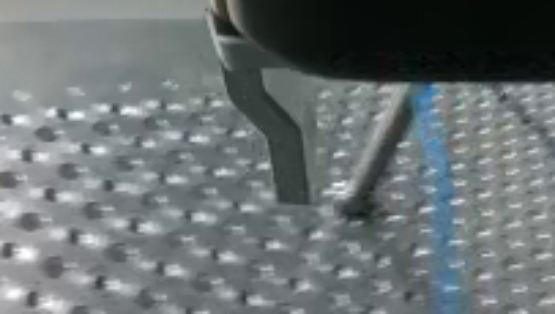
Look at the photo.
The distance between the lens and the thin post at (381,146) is 0.311m.
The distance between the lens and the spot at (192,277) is 0.275m.
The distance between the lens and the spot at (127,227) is 0.284m.
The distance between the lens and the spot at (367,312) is 0.291m.
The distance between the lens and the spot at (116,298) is 0.259m.
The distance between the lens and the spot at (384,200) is 0.340m.
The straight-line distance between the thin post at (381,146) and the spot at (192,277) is 0.086m.
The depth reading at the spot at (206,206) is 0.304m.
